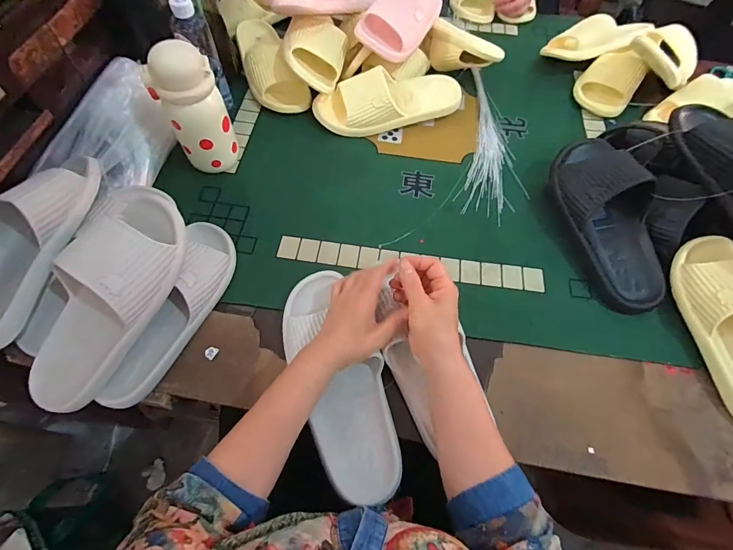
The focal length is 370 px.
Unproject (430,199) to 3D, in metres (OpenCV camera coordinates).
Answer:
(0.108, -0.128, 0.622)

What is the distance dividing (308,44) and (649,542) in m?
0.933

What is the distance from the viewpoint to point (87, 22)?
0.525 metres

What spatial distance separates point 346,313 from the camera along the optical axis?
1.362 feet

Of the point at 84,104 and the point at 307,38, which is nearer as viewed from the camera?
the point at 84,104

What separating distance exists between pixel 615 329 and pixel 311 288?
423 millimetres

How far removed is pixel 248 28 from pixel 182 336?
0.653 meters

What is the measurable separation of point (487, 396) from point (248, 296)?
350mm

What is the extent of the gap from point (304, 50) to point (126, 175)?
361 millimetres

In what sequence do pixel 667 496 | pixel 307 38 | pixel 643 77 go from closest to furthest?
pixel 667 496
pixel 307 38
pixel 643 77

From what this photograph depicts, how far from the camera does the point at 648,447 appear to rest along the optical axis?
0.436 meters

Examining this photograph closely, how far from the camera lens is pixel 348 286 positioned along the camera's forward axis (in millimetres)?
450

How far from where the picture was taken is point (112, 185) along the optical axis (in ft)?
1.823

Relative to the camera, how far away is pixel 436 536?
0.299 meters

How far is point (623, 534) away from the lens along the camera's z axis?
0.565 metres

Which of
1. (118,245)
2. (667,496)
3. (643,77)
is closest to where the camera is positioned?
(118,245)

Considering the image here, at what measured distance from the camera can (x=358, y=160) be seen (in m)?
0.665

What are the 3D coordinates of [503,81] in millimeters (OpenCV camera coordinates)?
(286, -403, 766)

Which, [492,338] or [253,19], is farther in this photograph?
[253,19]

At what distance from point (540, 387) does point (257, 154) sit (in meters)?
0.586

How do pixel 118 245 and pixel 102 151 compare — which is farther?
pixel 102 151

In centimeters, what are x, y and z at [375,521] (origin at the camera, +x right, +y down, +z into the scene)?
(0.7, 20.5, 30.6)

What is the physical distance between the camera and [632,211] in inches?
20.94
